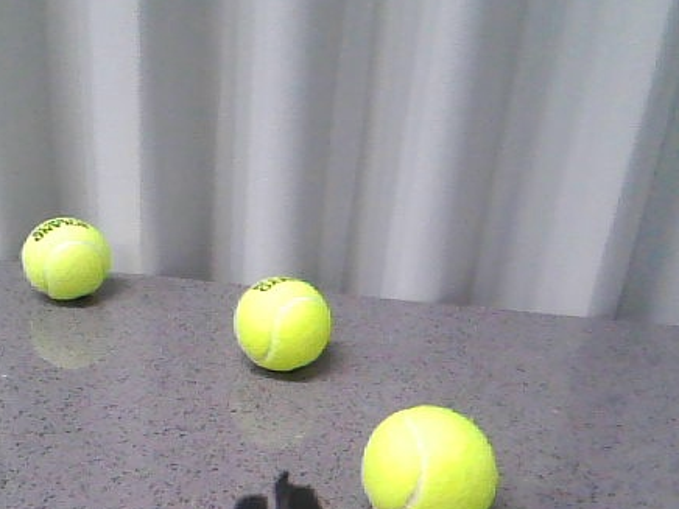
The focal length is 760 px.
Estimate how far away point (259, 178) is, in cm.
66.0
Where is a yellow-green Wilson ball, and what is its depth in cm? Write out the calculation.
Pixel: (429, 464)
Opposite edges: (364, 489), (493, 457)
Apparent size = sqrt((493 - 364)^2 + (489 - 457)^2) = 133 px
Physical size ≈ 6.5 cm
Distance from the camera = focal length * physical size / apparent size = 760 * 6.5 / 133 = 37.1 cm
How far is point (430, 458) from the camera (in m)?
0.366
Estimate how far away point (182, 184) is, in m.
0.676
